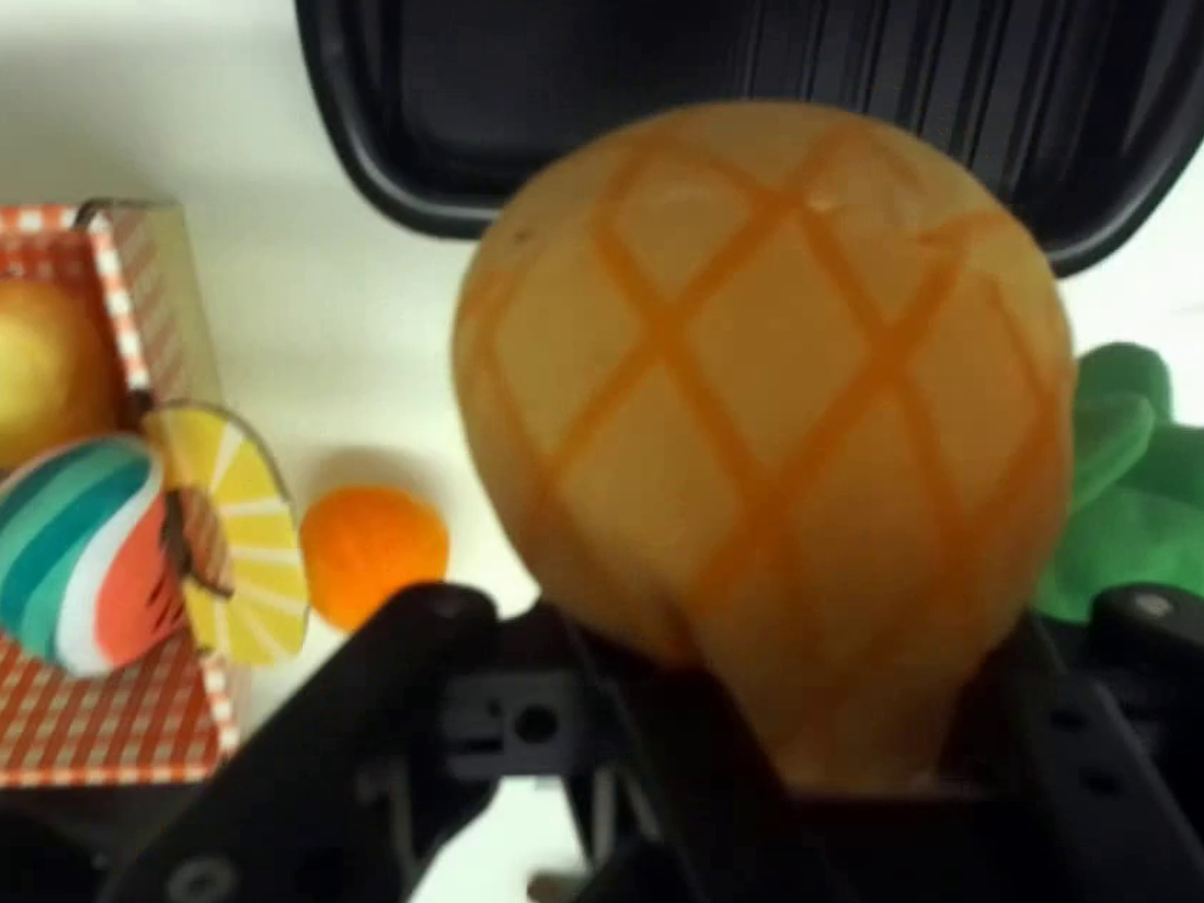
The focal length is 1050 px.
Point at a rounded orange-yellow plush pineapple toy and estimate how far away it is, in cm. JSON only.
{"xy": [765, 366], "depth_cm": 9.8}
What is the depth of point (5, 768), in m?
0.322
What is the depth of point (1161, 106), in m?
0.289
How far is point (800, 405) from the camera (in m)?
0.097
